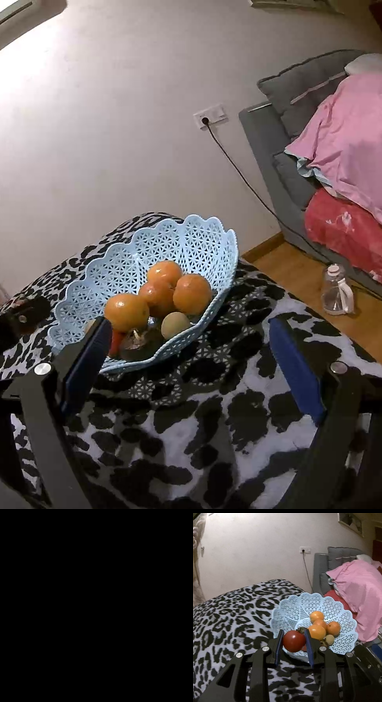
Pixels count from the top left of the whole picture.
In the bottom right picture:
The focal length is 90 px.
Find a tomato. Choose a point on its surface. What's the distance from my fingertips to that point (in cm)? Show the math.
Where the fingertips would meet: at (293, 632), depth ≈ 13.1 cm
Tomato: at (294, 641), depth ≈ 10.0 cm
Forward = object depth - fingertip depth = 10.0 - 13.1 = -3.1 cm
Right of the fingertips ≈ 0.1 cm
Down from the fingertips ≈ 0.3 cm
Total distance = √(forward² + right² + down²) = √((-3.1)² + 0.1² + 0.3²) = 3.1 cm
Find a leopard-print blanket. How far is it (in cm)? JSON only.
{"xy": [222, 615], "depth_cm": 26.4}
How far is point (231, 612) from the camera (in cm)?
27.9
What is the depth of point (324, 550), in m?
1.17
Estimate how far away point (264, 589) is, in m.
0.42
